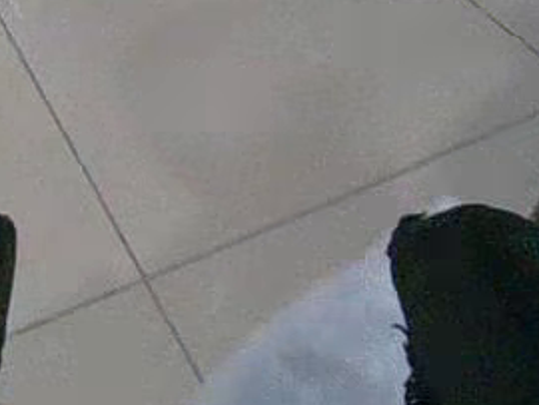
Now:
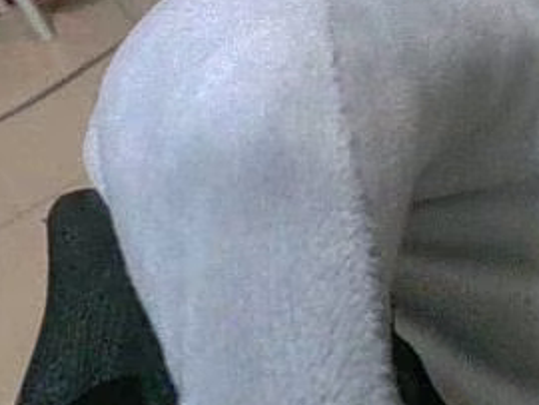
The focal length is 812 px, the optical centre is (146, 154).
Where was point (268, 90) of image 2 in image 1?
out of view
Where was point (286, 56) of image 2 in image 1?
out of view
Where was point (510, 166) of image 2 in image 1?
out of view
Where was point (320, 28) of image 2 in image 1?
out of view
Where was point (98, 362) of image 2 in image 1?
on the gripper
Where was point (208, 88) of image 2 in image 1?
out of view
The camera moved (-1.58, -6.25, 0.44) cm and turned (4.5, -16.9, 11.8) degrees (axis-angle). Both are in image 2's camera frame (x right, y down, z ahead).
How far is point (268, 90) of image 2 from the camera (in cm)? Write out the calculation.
Match in image 1: out of view, so can't triangulate
Depth ≈ 6.1 cm
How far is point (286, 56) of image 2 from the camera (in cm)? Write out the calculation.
Match in image 1: out of view, so can't triangulate
Depth ≈ 6.3 cm
